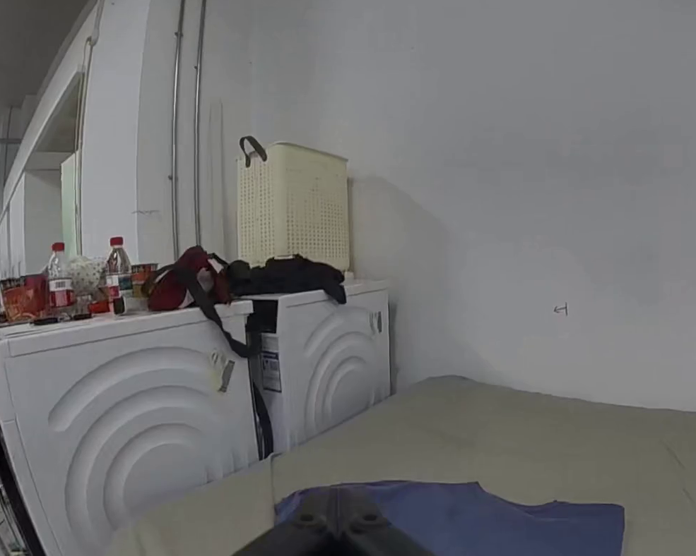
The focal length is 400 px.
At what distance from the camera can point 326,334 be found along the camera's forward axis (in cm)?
112.6

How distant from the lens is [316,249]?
1.41 metres

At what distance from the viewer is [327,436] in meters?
0.88

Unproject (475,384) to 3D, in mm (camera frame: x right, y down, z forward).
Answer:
(422, 344, 1236)

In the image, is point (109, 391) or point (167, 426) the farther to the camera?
point (167, 426)

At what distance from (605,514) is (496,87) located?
1.31 meters

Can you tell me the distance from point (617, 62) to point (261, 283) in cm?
133.6

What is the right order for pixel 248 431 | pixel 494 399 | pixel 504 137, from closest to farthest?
pixel 248 431 < pixel 494 399 < pixel 504 137

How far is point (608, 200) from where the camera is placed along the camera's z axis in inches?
42.24

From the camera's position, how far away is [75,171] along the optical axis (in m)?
2.10

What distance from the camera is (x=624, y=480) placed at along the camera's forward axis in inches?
22.63

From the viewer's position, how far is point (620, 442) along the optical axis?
0.73 metres

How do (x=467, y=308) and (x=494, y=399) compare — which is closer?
(x=494, y=399)

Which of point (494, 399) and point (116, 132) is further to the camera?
point (116, 132)

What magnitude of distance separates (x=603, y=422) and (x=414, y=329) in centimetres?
79.3

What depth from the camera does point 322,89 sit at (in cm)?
172.8

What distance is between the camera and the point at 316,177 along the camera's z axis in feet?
4.64

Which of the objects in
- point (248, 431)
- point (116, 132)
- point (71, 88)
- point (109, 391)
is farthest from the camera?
point (71, 88)

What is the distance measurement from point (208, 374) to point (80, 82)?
2.50 metres

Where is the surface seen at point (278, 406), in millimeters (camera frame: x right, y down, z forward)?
(-181, 333, 991)

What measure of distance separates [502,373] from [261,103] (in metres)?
1.74

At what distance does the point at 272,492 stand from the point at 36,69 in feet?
21.19

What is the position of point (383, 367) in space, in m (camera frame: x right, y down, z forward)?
(0.126, 0.315, 1.387)
